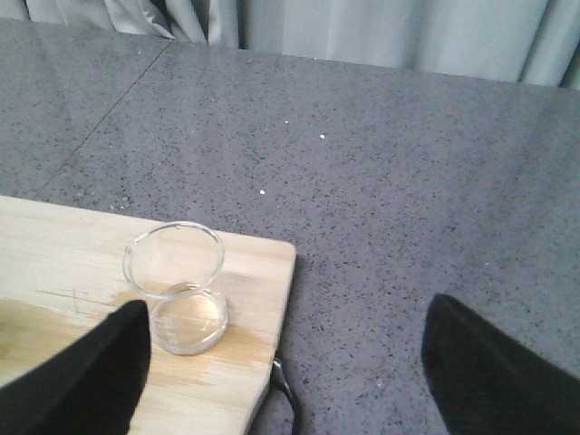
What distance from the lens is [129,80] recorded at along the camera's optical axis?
506mm

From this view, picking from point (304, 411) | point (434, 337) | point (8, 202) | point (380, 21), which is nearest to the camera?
point (434, 337)

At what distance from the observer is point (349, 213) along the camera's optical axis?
36.4 cm

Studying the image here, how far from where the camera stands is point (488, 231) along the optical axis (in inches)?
14.03

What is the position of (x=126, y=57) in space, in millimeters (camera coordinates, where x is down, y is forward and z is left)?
(-183, 543, 203)

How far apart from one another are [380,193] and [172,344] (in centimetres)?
21.9

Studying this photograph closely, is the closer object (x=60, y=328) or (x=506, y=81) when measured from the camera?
(x=60, y=328)

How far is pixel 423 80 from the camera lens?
536 millimetres

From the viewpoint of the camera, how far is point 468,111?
48.7cm

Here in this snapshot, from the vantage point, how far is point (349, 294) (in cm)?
30.6

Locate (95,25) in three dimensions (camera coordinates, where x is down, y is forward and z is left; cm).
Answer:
(-24.2, 59.4, 26.2)

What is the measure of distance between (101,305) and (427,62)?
47.0 centimetres

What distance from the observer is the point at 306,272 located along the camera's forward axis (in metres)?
0.318

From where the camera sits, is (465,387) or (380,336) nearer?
(465,387)

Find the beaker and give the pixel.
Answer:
(177,285)

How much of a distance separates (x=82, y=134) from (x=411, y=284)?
0.330 meters

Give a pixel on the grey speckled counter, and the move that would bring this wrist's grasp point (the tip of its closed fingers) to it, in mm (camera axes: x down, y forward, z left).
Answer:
[408,200], offset (-38, 261, -97)

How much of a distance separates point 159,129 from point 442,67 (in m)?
0.353

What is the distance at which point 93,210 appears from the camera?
0.354 metres

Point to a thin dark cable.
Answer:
(285, 391)
